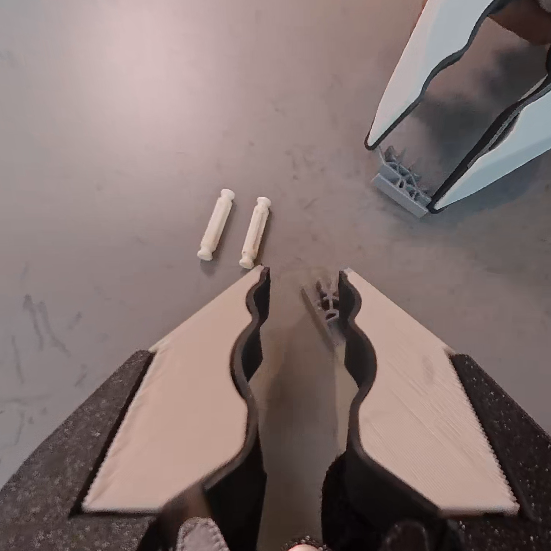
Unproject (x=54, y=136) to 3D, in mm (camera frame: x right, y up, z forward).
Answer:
(-94, 58, 192)

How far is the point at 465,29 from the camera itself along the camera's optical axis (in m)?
0.16

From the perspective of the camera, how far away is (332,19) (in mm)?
238

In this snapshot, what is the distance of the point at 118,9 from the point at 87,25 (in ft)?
0.06

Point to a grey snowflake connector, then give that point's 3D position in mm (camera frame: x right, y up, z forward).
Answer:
(324, 300), at (21, -12, 165)

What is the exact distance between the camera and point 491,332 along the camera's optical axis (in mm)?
168

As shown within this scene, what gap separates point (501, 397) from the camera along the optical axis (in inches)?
3.05

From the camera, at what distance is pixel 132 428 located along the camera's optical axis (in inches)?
2.99

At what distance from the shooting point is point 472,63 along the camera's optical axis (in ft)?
0.77

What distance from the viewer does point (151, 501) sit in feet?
0.20

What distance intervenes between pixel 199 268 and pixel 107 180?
5.7cm

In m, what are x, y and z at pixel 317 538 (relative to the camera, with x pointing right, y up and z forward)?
(0.015, -0.094, 0.131)

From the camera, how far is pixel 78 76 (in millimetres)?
206
